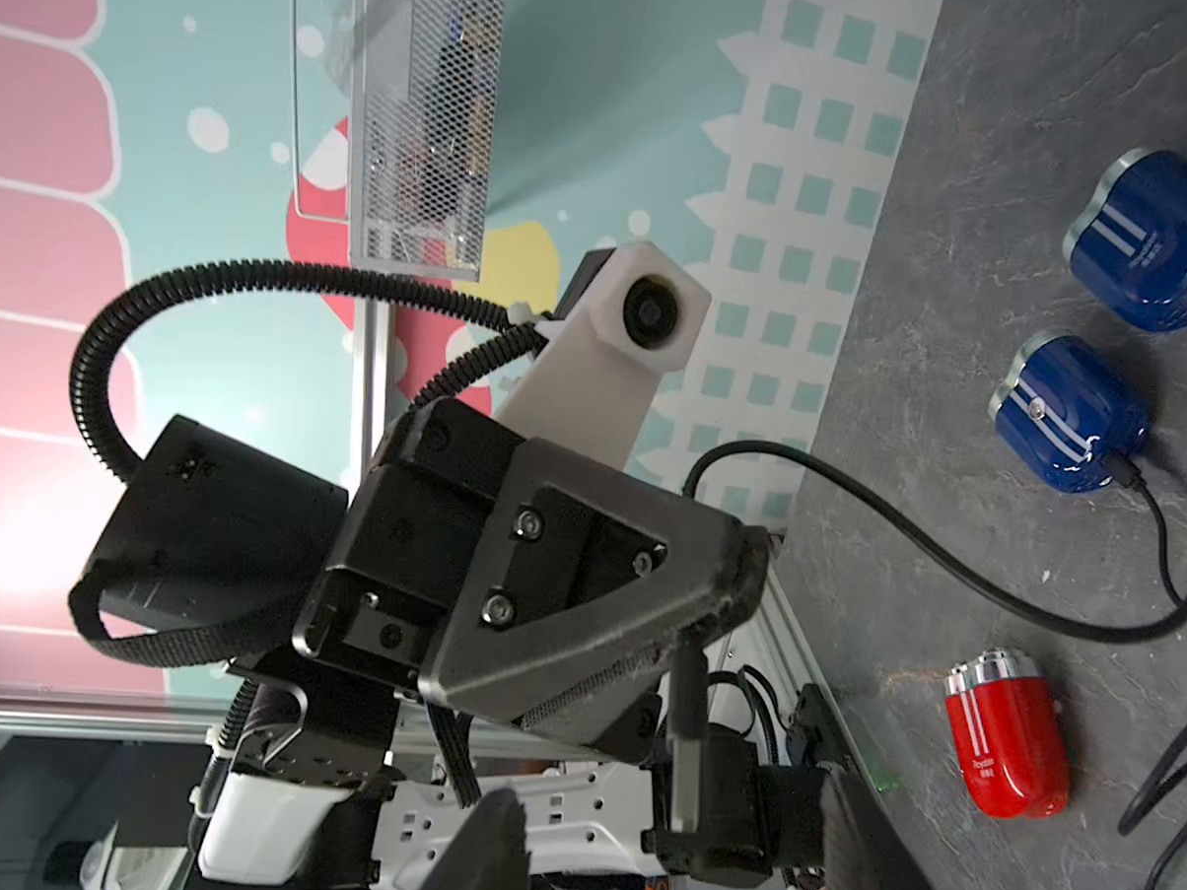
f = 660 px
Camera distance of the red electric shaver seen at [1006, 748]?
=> 12.3 in
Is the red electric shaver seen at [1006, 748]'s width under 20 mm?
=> No
